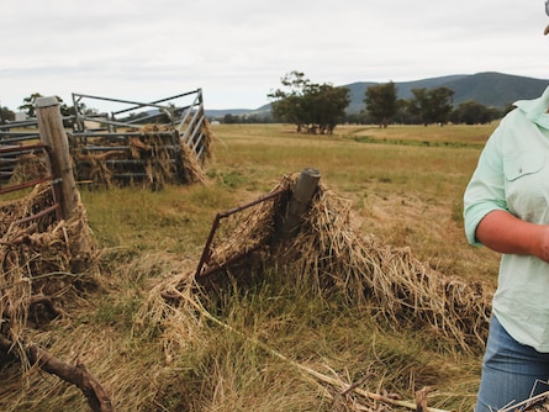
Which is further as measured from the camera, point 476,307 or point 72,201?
point 72,201

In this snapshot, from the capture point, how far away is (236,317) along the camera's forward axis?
441 centimetres

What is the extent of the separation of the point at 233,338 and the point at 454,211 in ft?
25.7

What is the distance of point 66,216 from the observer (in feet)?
18.2

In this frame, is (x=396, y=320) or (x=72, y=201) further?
(x=72, y=201)

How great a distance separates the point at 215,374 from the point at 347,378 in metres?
0.87

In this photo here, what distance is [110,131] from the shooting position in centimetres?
1406

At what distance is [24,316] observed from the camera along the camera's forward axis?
13.3 ft

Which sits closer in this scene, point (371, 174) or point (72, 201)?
point (72, 201)

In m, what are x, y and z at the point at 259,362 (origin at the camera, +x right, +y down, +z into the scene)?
(-0.09, 1.08, 3.95)

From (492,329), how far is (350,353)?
234 cm

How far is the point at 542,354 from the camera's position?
1.74 m

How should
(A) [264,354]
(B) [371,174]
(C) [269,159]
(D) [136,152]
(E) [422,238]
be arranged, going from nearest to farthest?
(A) [264,354], (E) [422,238], (D) [136,152], (B) [371,174], (C) [269,159]

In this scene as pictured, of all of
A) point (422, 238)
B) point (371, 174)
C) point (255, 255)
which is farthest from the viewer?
point (371, 174)

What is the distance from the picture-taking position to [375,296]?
15.5 ft

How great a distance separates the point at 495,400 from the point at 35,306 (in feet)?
12.8

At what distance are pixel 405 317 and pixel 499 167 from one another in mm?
3005

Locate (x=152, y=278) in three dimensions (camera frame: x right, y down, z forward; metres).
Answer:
(-1.18, 0.71, 5.78)

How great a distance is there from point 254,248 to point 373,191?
28.1 feet

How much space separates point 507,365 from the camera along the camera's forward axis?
182cm

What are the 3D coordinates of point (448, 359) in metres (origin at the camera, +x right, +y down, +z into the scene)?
(1.32, 1.17, 4.17)

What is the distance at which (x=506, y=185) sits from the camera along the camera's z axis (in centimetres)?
181

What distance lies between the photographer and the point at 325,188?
4.97 metres
